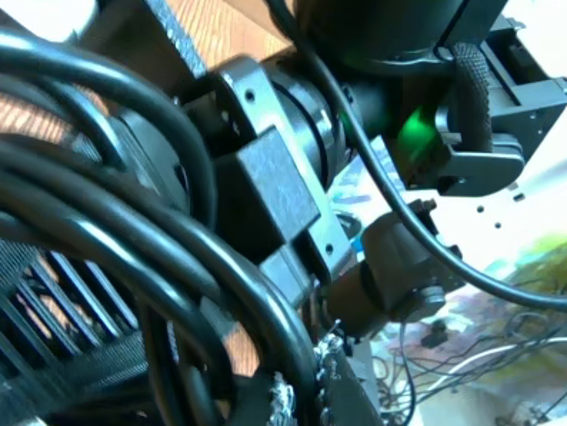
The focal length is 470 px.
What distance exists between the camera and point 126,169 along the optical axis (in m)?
0.091

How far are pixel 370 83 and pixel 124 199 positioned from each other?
0.130 metres

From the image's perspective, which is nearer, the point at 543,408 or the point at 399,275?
the point at 399,275

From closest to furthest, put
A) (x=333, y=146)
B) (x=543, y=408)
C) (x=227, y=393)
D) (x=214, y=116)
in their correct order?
1. (x=227, y=393)
2. (x=214, y=116)
3. (x=333, y=146)
4. (x=543, y=408)

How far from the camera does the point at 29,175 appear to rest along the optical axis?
76 mm

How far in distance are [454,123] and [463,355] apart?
1.622 metres

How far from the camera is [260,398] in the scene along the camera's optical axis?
6.9cm

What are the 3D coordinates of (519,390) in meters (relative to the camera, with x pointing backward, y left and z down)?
(-1.789, -0.934, 0.705)

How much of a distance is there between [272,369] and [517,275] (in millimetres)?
1585

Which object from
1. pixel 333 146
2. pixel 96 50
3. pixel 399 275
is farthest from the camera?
pixel 399 275

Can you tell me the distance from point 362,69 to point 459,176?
2.80 inches

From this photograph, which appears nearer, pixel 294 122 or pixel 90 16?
pixel 90 16

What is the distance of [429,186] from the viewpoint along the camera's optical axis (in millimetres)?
211

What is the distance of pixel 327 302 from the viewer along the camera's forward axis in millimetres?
445

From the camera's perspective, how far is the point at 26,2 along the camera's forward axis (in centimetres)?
11.7

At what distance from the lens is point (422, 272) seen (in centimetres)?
36.2

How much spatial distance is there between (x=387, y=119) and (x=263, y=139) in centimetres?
10.5

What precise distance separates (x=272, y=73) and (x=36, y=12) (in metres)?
0.074

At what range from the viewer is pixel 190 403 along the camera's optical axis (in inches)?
3.52

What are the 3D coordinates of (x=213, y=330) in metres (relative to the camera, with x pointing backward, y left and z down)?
(-0.085, 0.013, 0.021)

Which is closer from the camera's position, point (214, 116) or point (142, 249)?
point (142, 249)

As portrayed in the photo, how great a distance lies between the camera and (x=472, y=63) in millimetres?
180

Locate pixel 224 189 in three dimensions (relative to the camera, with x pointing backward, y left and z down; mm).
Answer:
(-112, 14, -6)
